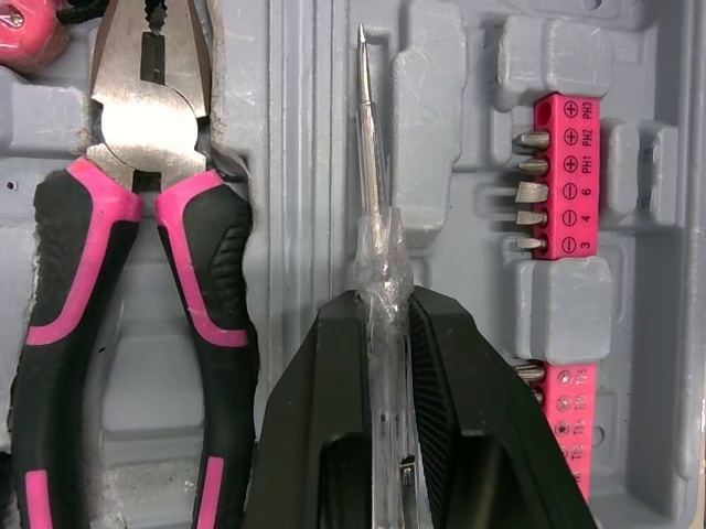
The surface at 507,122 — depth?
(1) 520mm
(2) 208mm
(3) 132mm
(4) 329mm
3
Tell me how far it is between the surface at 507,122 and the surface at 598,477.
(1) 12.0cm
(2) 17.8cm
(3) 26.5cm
1
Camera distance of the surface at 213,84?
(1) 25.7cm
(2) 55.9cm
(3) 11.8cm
3
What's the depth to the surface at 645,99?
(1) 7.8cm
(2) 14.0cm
2
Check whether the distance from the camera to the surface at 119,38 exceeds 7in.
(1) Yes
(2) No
2
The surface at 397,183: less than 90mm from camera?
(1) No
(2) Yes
1
